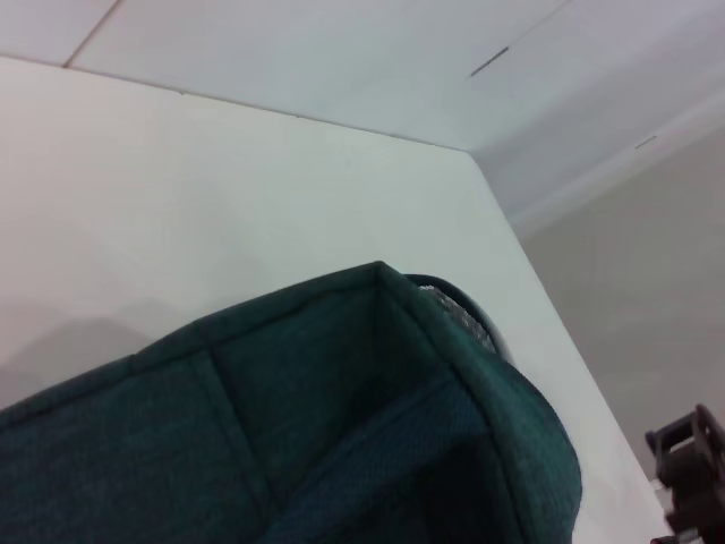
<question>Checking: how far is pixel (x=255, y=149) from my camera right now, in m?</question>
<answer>0.524</answer>
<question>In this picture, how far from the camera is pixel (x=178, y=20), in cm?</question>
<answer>40.9</answer>
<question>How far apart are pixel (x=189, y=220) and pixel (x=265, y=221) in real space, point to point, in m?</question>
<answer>0.072</answer>
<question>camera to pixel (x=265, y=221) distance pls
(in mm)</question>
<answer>495</answer>
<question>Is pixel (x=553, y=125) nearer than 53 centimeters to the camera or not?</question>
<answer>nope</answer>
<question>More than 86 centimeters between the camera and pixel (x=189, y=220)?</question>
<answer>nope</answer>
